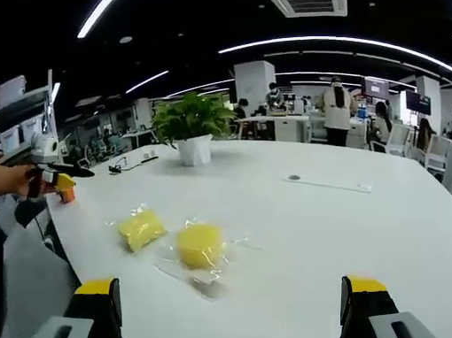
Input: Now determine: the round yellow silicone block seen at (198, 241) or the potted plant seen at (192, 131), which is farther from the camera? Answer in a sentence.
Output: Of the round yellow silicone block seen at (198, 241) and the potted plant seen at (192, 131), the one with the larger depth is the potted plant.
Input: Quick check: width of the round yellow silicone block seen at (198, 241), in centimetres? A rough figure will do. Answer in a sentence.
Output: To fit around the round yellow silicone block seen at (198, 241), the fingers should spread 7 centimetres.
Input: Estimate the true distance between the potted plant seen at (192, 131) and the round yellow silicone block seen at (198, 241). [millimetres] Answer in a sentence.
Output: As the crow flies, the potted plant seen at (192, 131) to the round yellow silicone block seen at (198, 241) is 568 millimetres.
